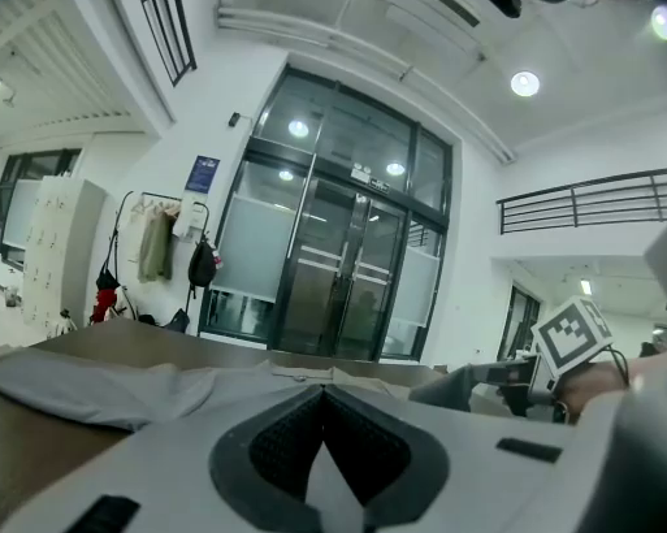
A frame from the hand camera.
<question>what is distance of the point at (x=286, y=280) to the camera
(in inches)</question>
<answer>96.0 inches.</answer>
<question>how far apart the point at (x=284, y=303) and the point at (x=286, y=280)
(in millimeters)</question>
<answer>309 millimeters.</answer>
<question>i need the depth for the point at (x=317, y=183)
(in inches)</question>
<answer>103.9 inches.</answer>
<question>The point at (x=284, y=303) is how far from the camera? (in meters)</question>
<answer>2.446 meters.</answer>
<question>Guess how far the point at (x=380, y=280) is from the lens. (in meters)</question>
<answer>2.905 meters.</answer>
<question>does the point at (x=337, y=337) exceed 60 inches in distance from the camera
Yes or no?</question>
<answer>Yes.</answer>
